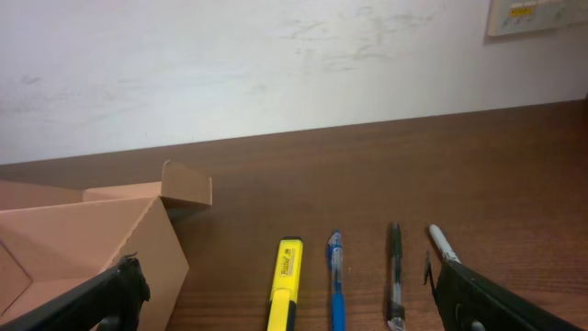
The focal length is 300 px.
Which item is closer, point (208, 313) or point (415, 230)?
point (208, 313)

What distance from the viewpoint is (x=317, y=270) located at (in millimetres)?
305

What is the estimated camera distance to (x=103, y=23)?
53.5 centimetres

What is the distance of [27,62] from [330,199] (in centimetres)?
63.6

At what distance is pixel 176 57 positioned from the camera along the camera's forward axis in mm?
561

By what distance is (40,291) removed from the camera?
32.8cm

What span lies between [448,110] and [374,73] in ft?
0.581

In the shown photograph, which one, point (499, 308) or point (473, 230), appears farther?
point (473, 230)

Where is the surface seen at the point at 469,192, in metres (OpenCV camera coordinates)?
(0.229, 0.035, 0.381)

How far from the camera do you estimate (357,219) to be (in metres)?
0.366

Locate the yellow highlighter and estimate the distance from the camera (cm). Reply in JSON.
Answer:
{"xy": [286, 281], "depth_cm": 28.2}

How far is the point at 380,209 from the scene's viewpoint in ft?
1.232

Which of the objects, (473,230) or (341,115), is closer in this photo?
(473,230)

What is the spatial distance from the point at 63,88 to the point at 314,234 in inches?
23.33

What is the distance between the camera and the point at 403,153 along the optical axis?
0.491 m

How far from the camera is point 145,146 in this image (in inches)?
25.86

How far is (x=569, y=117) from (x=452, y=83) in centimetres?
20.3

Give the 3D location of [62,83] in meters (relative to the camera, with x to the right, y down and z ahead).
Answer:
(-0.458, -0.163, 0.590)
